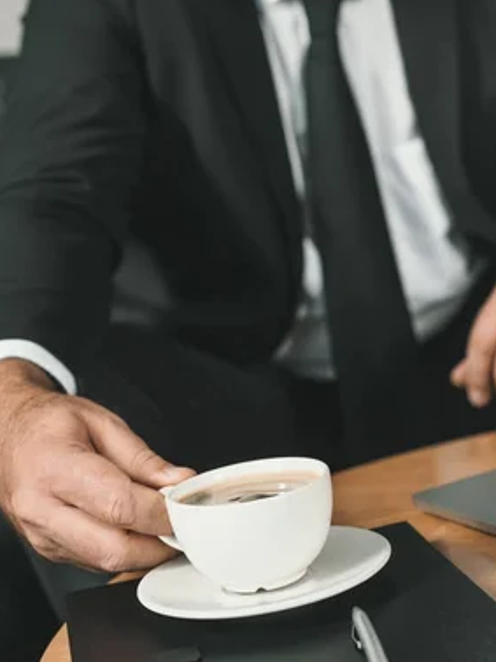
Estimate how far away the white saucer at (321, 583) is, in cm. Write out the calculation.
Endpoints: (137, 600), (392, 549)
Physical size ≈ 13.9 cm
Size in the image = sqrt((392 - 137)^2 + (600 - 549)^2) = 260 px
Focal length ≈ 1320 px
Depth = focal length * physical size / size in the image = 1320 * 13.9 / 260 = 70.6 cm
